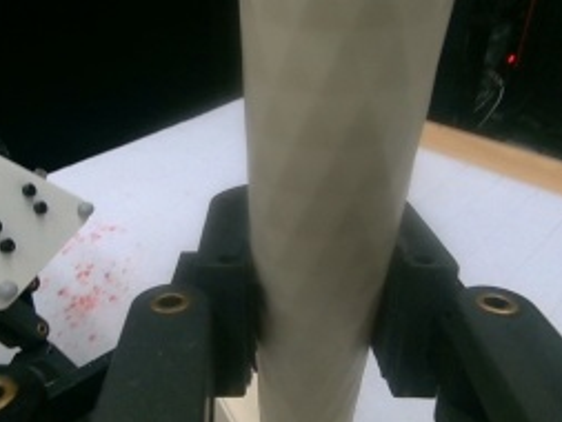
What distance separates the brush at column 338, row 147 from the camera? Somewhere near 60 mm.
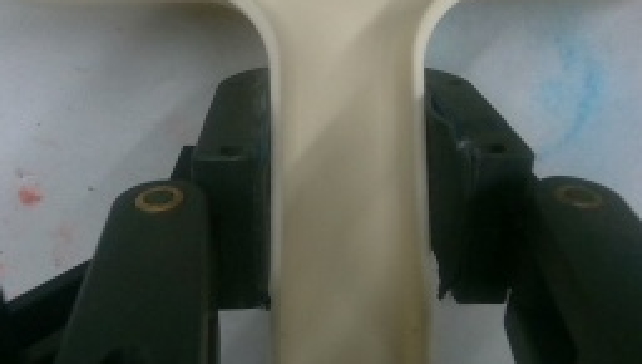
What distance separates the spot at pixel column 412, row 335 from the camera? Somewhere near 100 mm.
